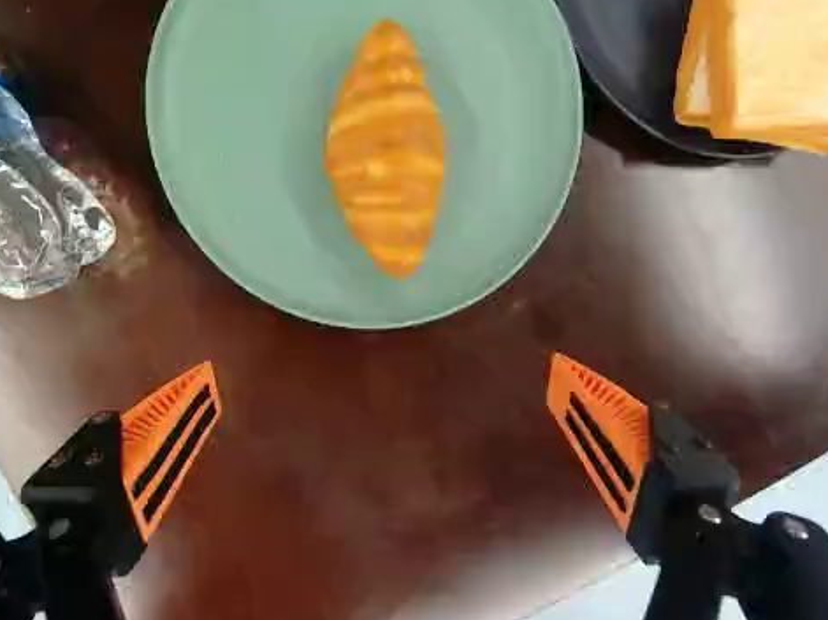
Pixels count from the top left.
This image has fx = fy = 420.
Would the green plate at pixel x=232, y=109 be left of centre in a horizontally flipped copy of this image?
no

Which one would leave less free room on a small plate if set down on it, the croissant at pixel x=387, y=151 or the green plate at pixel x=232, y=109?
the green plate

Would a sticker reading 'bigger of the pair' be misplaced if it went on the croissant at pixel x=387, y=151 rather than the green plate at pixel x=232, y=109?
yes

